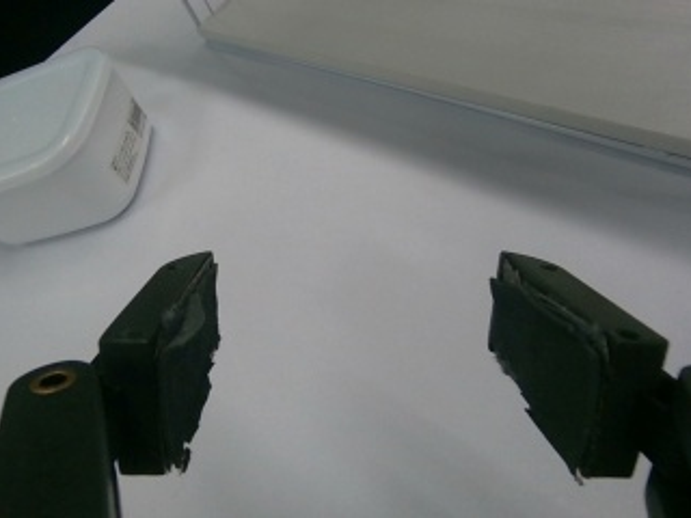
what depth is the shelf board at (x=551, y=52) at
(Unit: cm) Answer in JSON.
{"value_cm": 24.4}
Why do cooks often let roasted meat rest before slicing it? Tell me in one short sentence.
Resting helps the meat hold on to more of its juices when it is cut.
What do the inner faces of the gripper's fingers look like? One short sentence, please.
They are dark and worn, with ragged, torn-looking edges.
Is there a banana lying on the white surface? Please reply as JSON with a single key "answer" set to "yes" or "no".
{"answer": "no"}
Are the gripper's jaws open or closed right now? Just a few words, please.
Open, holding nothing
